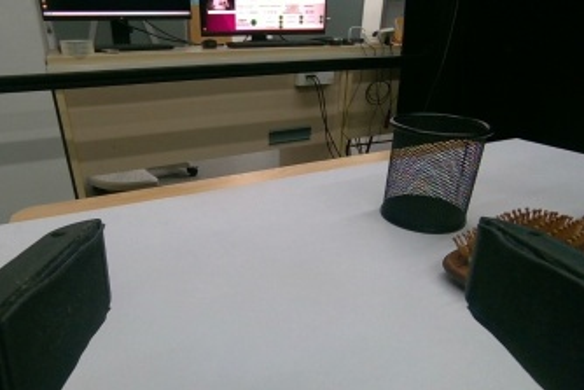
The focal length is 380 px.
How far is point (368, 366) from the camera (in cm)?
22.0
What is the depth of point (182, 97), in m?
1.431
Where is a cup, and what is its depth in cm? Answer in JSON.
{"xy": [439, 142], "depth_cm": 32.8}
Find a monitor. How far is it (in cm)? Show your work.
Location: (256, 18)
Opposite edges: (201, 20), (326, 20)
Apparent size = 326 - 201 = 125 px
True size ≈ 60.3 cm
Distance from the camera = focal length * true size / apparent size = 380 * 60.3 / 125 = 183.3 cm
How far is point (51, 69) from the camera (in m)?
1.203
